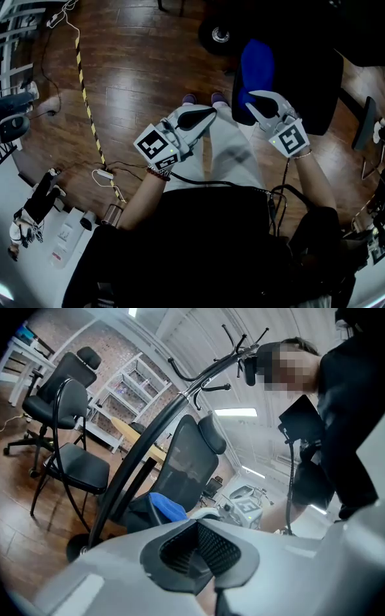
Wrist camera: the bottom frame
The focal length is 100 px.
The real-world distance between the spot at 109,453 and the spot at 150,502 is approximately 2.2m.
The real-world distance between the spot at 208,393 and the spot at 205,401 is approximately 0.3m.
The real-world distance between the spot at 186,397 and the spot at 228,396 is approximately 2.7m.
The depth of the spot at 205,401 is 2.8m.
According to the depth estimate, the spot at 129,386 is 1.8m from the camera.
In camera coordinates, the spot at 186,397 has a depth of 0.3m.
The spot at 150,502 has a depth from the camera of 0.2m.
